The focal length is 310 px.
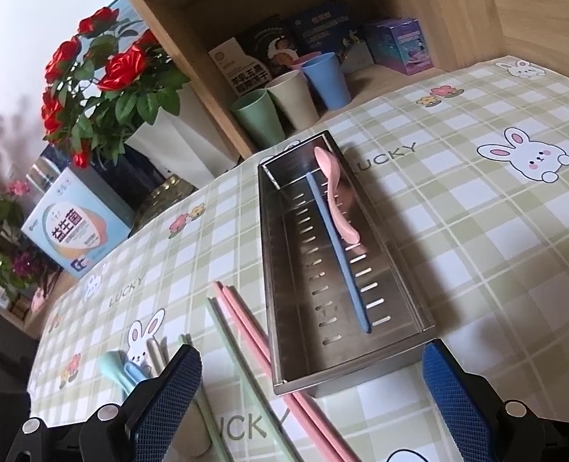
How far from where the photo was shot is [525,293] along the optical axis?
0.15 meters

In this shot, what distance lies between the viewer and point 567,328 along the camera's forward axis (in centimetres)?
12.0

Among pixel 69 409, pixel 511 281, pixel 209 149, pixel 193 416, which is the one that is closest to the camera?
pixel 511 281

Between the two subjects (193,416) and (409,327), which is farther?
(193,416)

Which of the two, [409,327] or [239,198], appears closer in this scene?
[409,327]

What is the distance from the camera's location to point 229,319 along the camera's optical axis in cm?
27.5

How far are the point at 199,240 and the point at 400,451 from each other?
1.152 feet

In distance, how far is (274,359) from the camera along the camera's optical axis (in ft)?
0.56

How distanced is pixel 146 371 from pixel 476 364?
31.0 cm

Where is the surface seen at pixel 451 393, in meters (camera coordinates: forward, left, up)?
(0.076, -0.052, -0.050)

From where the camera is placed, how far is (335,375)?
0.492ft

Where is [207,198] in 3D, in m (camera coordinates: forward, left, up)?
(0.497, 0.128, 0.056)

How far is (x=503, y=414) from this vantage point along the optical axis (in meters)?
0.06

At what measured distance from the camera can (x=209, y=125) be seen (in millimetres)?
515

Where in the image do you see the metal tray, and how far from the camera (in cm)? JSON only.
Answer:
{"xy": [299, 296], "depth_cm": 25.2}

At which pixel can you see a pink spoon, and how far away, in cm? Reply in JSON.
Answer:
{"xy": [333, 200], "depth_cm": 28.6}

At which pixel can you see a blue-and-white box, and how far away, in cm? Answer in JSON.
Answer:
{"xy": [75, 231], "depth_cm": 65.0}

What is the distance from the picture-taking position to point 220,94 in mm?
499

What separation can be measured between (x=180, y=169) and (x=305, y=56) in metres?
0.35

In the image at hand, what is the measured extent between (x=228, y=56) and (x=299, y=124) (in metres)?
0.24
